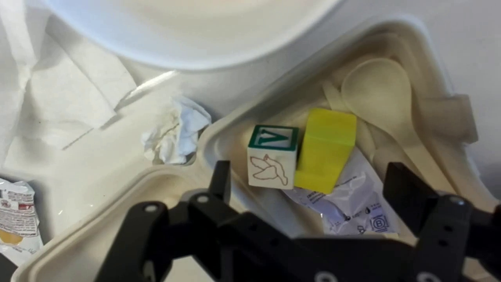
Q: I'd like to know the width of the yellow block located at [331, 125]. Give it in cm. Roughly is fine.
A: 3
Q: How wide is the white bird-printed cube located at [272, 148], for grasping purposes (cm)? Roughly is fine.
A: 3
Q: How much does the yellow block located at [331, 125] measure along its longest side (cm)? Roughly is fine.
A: 5
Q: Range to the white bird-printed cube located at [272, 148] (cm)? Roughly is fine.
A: 16
